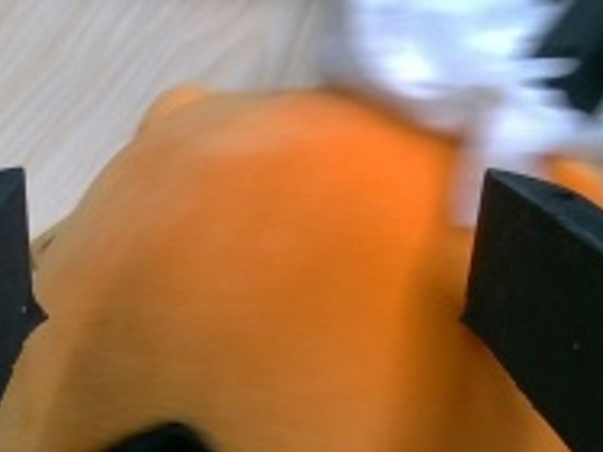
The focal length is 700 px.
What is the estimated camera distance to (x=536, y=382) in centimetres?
8.8

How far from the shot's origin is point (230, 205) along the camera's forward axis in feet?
0.393

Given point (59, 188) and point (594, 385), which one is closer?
point (594, 385)

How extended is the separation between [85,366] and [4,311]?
2.4 cm

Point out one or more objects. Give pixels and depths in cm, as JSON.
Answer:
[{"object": "crumpled white wipe", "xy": [446, 46], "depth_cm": 12.8}, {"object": "orange plush toy", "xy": [282, 266], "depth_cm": 11.5}]

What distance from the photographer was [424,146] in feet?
0.420

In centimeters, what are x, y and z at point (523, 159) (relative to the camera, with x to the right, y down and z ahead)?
(3.8, -1.2, 12.7)

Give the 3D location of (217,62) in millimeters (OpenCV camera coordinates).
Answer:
(-36, -69, 291)

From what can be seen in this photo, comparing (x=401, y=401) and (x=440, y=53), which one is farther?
(x=440, y=53)

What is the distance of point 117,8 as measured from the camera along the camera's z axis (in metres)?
0.305

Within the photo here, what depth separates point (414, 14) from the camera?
5.04 inches

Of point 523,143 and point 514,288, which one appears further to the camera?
point 523,143

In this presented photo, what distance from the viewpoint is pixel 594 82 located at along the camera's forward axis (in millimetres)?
133

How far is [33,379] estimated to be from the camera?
103 mm

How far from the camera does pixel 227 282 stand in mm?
114

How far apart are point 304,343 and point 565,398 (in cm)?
4.0

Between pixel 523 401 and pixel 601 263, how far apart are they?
0.029m
